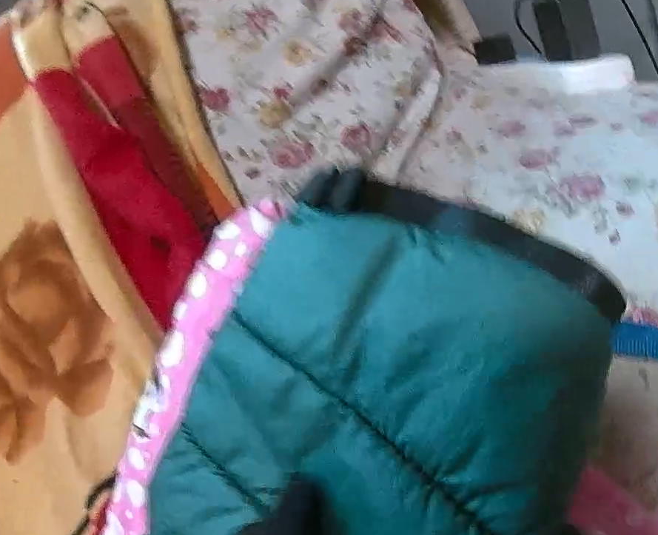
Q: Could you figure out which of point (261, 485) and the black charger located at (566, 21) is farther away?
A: black charger located at (566, 21)
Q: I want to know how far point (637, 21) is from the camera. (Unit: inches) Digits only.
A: 17.6
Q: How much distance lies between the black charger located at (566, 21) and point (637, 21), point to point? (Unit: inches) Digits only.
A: 9.3
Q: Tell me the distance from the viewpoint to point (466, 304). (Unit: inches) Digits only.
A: 3.5
